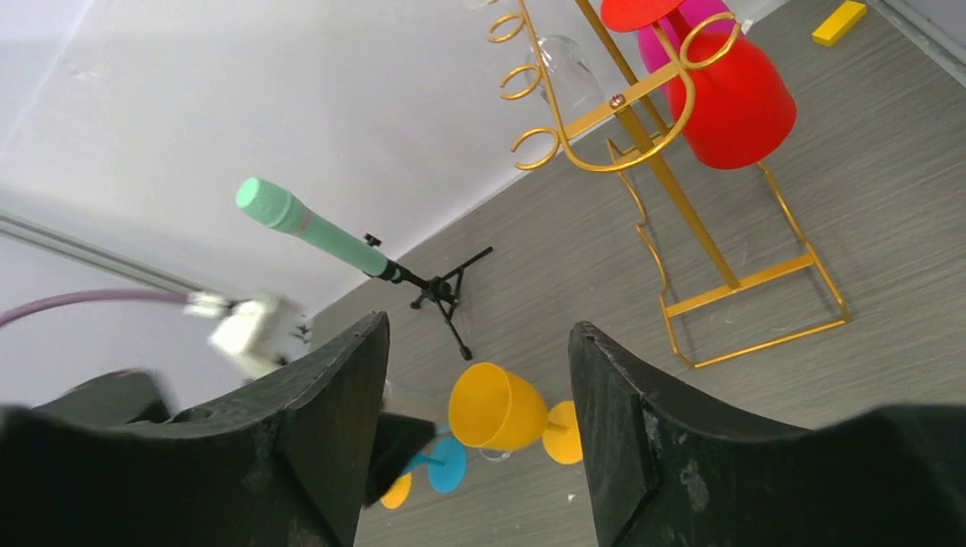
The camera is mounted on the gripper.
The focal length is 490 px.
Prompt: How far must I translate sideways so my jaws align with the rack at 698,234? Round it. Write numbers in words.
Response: right: eighteen centimetres

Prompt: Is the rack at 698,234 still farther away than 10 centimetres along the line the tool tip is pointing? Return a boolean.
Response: true

